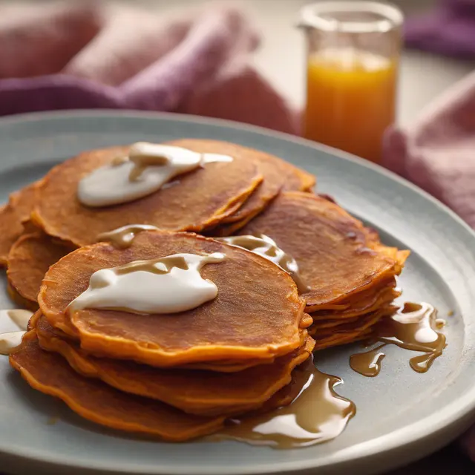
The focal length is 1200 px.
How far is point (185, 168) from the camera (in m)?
0.555
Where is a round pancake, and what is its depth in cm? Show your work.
Pixel: (181, 381)
Edge pixels: (41, 345), (288, 383)
Size in pixels = sqrt((288 - 41)^2 + (383 - 345)^2) = 250 px
Physical size ≈ 9.2 cm
Depth = focal length * physical size / size in pixels = 1200 * 9.2 / 250 = 44.2 cm
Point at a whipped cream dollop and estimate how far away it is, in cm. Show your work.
Pixel: (151, 285)
Edge pixels: (69, 304), (223, 258)
Size in pixels = sqrt((223 - 69)^2 + (304 - 258)^2) = 161 px
Physical size ≈ 6.2 cm
Depth = focal length * physical size / size in pixels = 1200 * 6.2 / 161 = 46.2 cm
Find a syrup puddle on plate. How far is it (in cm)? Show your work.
Pixel: (297, 415)
Edge pixels: (205, 439), (345, 398)
Size in pixels = sqrt((345 - 205)^2 + (439 - 398)^2) = 146 px
Physical size ≈ 5.4 cm
Depth = focal length * physical size / size in pixels = 1200 * 5.4 / 146 = 44.4 cm
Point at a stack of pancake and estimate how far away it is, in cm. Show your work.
Pixel: (168, 344)
Edge pixels: (10, 355), (311, 338)
Size in pixels = sqrt((311 - 10)^2 + (355 - 338)^2) = 301 px
Physical size ≈ 11.2 cm
Depth = focal length * physical size / size in pixels = 1200 * 11.2 / 301 = 44.7 cm
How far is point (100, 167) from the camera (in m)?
0.571
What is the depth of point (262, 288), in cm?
47.4
